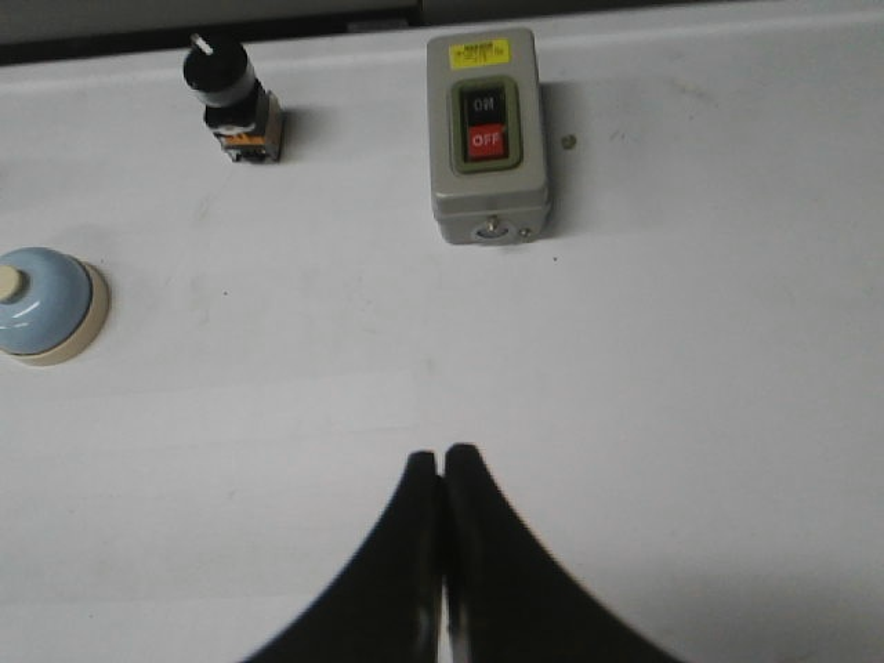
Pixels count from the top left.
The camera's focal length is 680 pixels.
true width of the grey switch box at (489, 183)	57 millimeters
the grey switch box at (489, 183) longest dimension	112 millimeters
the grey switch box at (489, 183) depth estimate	332 millimeters
